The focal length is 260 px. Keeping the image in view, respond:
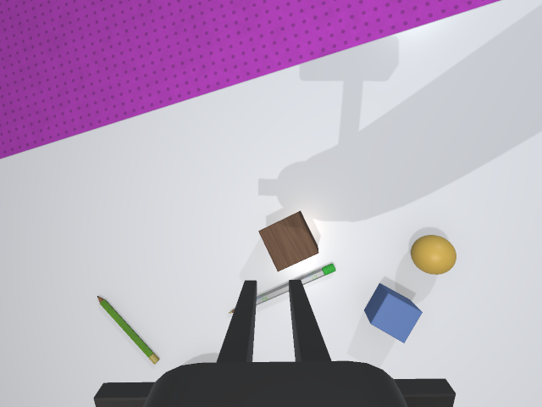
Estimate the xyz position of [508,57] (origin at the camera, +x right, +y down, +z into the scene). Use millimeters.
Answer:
(268, -165, 297)

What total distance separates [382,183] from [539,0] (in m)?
0.260

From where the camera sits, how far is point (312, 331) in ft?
0.332

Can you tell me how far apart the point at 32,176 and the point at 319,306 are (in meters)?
0.460

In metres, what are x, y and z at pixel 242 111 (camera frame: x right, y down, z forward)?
(-0.037, -0.121, 0.346)

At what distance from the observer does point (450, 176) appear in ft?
1.004

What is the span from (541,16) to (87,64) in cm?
144.1

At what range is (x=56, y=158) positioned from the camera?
0.392 meters

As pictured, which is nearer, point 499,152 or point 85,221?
point 499,152

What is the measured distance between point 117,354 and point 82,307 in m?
0.086

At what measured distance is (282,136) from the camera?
33.8 cm

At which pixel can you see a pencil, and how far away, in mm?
(284, 287), 327 mm

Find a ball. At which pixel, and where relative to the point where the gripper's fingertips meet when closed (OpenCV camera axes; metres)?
(433, 254), offset (0.166, 0.006, 0.120)

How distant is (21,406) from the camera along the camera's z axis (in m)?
0.401

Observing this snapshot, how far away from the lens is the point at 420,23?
92.6 centimetres

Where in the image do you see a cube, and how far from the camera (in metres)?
(289, 241), 0.286 metres

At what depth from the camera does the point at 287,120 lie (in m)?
0.337

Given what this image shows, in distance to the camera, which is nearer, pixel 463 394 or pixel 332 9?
pixel 463 394

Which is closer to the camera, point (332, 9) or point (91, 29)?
point (332, 9)

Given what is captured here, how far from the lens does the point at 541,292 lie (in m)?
0.291
